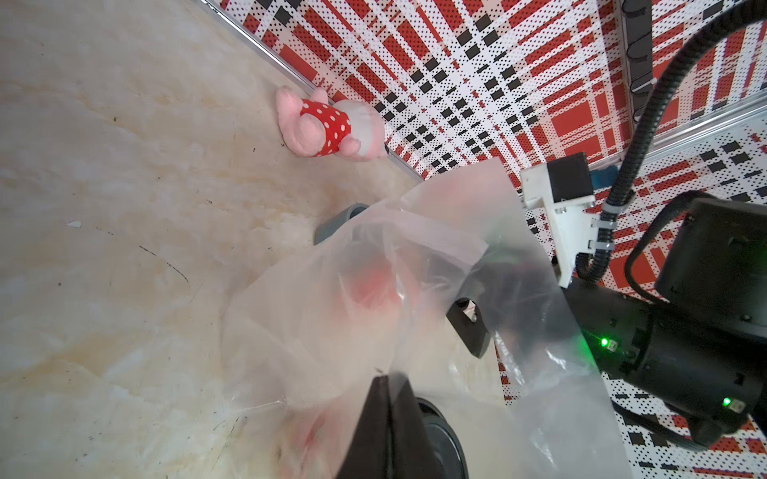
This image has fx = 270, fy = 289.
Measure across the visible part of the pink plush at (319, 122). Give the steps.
Physical span ~ 16.2 cm
Edge pixels: (278, 119), (384, 128)
Span in pixels = sqrt((384 - 278)**2 + (128 - 119)**2) = 106 px
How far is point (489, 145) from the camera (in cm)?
67.3
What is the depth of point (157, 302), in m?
0.230
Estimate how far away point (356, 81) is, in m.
0.531
